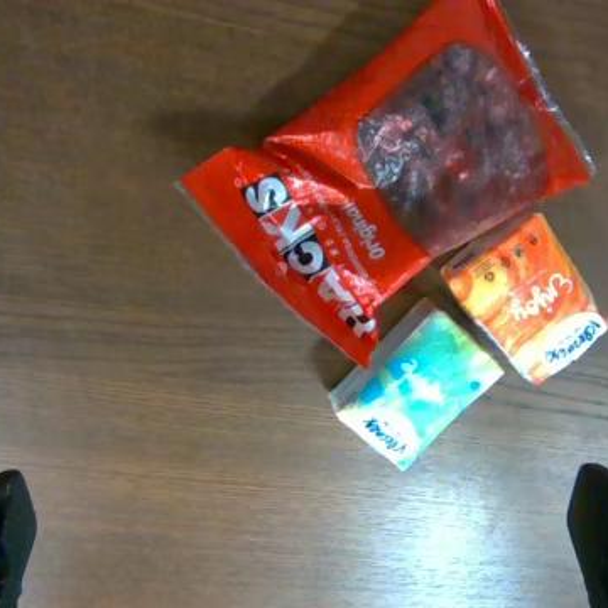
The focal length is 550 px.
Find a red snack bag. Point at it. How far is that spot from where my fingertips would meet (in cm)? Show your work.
Where the fingertips would meet: at (299, 498), depth ≈ 9.5 cm
Red snack bag: at (433, 146), depth ≈ 23.3 cm
Forward = object depth - fingertip depth = 23.3 - 9.5 = 13.8 cm
Right of the fingertips ≈ 5.5 cm
Down from the fingertips ≈ -10.1 cm
Total distance = √(forward² + right² + down²) = √(13.8² + 5.5² + (-10.1)²) = 18.0 cm
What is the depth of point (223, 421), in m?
0.295
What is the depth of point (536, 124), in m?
0.239
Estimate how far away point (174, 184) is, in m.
0.257
